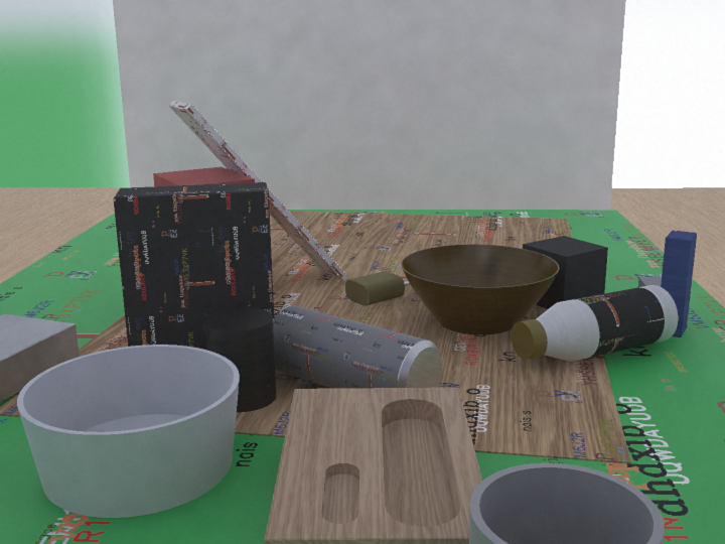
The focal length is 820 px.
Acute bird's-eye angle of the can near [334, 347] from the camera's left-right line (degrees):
38 deg
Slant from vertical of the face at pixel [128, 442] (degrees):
7 deg
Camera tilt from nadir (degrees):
73 deg
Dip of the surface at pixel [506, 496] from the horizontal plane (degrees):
89 deg
